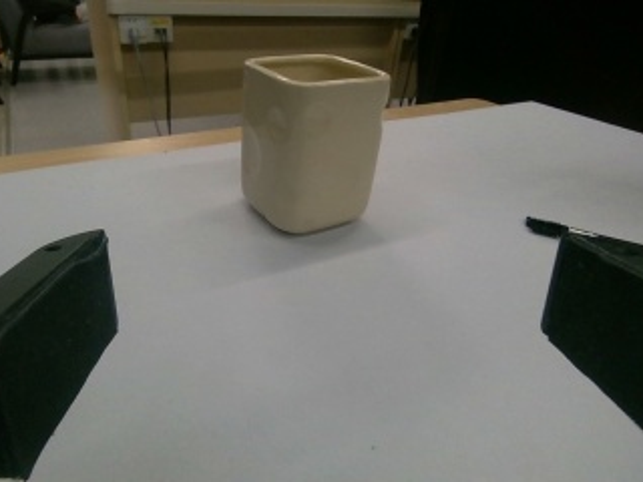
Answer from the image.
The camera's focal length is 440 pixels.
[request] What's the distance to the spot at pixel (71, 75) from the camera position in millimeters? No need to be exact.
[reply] about 3307 millimetres
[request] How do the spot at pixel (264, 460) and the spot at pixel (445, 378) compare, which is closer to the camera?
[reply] the spot at pixel (264, 460)
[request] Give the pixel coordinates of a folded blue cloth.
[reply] can't see any folded blue cloth
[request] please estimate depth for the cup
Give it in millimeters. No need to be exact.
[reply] about 269 millimetres
